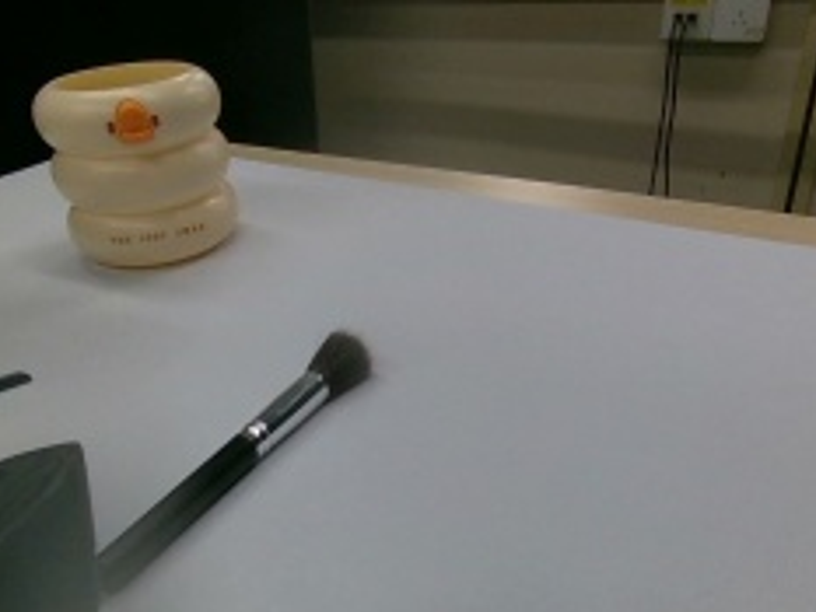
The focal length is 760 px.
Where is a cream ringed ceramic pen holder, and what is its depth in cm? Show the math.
Pixel: (120, 113)
Edges: (53, 178), (226, 149)
Size in the image = √((226 − 53)² + (178 − 149)²) = 175 px
Physical size ≈ 9.7 cm
Distance = focal length × physical size / size in the image = 760 × 9.7 / 175 = 42.1 cm
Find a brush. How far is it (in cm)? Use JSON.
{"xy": [337, 372], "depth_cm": 31.2}
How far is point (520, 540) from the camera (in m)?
0.24
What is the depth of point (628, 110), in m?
1.46
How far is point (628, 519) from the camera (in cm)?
24.2
